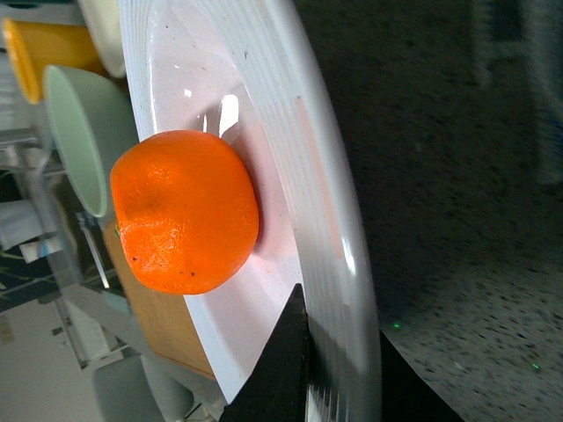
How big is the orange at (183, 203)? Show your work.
Real size ~ 6.8 cm
Edges: (166, 132), (206, 291)
Size in pixels = sqrt((206 - 166)**2 + (291 - 132)**2) = 164 px
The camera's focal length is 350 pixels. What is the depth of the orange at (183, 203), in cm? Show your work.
Distance = focal length * real size / size in pixels = 350 * 6.8 / 164 = 14.5 cm
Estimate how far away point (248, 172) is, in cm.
15.6
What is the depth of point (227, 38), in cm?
7.3
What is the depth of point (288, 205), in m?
0.07
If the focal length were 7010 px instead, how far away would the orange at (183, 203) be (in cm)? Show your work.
Distance = focal length * real size / size in pixels = 7010 * 6.8 / 164 = 290.7 cm
